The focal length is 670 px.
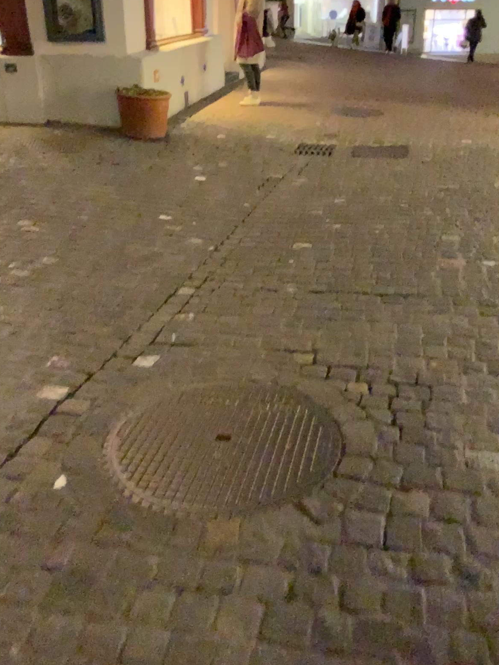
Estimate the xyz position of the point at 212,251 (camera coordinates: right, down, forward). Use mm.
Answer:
(-205, -449, 3702)

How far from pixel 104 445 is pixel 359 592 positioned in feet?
3.01

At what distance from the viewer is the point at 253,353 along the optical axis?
2.64 metres

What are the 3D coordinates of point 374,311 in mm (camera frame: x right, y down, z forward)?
(556, -93, 2965)

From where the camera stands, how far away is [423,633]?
1446 mm

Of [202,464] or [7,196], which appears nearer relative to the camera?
[202,464]

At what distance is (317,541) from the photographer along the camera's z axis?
1.70 m

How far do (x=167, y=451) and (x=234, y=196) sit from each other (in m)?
2.97

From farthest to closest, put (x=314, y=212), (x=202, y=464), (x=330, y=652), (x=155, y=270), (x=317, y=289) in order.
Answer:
(x=314, y=212) > (x=155, y=270) > (x=317, y=289) > (x=202, y=464) > (x=330, y=652)

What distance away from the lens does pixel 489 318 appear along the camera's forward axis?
2.90 m

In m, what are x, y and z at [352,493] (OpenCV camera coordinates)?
(0.29, 0.44, 1.86)

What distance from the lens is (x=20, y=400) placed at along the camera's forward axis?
2.34m

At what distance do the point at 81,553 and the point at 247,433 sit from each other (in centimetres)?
65

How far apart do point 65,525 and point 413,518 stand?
0.91 meters

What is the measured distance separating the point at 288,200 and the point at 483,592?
11.3ft

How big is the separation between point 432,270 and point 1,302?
6.84 ft

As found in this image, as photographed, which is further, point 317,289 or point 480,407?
point 317,289

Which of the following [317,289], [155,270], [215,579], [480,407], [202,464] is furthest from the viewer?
[155,270]

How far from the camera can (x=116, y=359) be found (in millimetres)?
2609

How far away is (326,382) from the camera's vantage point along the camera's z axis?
7.95ft

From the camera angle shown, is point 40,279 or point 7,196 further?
point 7,196

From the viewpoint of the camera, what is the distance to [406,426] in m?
2.15

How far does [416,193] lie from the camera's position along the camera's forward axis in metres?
4.79
